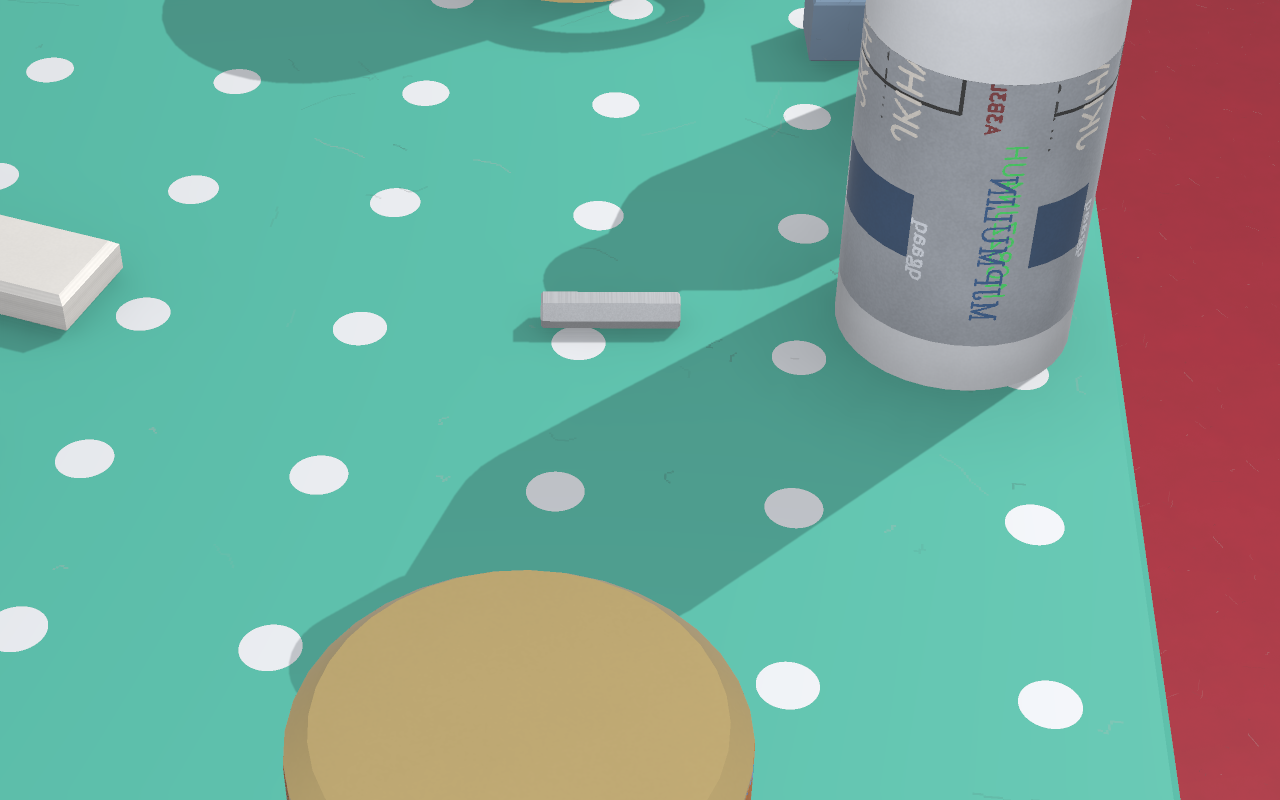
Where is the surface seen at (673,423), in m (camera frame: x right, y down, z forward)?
(0.009, 0.006, 0.569)

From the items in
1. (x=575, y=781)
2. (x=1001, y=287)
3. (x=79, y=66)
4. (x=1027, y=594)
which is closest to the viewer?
(x=575, y=781)

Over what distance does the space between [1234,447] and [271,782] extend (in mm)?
1611

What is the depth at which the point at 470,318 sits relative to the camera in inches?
23.65

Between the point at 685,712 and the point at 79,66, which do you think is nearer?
the point at 685,712

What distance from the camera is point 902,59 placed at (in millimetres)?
531

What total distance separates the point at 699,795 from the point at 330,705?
60 millimetres

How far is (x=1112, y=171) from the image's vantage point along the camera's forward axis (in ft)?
7.537

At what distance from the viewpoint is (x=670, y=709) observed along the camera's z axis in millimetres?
348

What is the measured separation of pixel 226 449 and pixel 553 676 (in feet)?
0.742

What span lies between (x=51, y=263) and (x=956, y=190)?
0.242 meters

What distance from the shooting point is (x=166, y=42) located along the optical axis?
27.78 inches

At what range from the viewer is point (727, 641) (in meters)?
0.511

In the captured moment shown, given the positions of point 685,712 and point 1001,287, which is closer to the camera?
point 685,712

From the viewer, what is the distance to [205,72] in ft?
2.272

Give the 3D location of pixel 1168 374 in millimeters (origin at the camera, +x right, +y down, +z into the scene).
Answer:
(488, -24, 2044)

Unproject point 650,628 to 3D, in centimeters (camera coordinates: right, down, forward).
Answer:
(0.2, 3.7, 36.1)

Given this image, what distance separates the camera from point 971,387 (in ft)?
1.908

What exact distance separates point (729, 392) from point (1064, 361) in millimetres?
92

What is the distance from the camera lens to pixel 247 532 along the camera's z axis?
53.5 cm

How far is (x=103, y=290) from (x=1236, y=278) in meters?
1.719

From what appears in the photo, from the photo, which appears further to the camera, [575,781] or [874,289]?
[874,289]

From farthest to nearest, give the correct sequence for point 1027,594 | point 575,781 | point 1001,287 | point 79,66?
point 79,66
point 1001,287
point 1027,594
point 575,781
